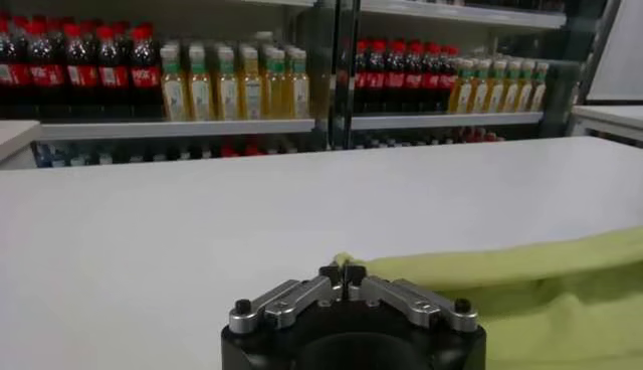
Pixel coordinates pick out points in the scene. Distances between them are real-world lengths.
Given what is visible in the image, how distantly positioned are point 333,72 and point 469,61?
58.6 centimetres

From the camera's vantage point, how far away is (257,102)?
99.7 cm

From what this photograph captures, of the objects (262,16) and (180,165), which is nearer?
(180,165)

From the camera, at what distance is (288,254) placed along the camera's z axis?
0.309 m

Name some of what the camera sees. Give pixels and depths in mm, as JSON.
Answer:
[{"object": "cloth", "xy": [523, 291], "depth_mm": 266}]

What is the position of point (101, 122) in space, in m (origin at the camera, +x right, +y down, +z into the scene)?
(-0.592, -0.172, 0.875)

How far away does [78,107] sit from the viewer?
86.4 centimetres

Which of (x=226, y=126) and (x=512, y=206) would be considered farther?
(x=226, y=126)

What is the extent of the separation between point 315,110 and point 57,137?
2.305 ft

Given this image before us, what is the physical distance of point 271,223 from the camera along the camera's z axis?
353 mm

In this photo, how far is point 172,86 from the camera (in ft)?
2.974

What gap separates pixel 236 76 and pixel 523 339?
3.086 feet

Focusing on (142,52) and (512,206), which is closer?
(512,206)

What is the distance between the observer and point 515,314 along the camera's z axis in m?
0.251

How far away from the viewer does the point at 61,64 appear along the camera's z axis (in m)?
0.816

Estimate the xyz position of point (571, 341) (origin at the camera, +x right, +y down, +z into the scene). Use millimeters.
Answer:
(175, 109, 231)

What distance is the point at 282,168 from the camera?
1.579 feet

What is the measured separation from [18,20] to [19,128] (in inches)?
18.10
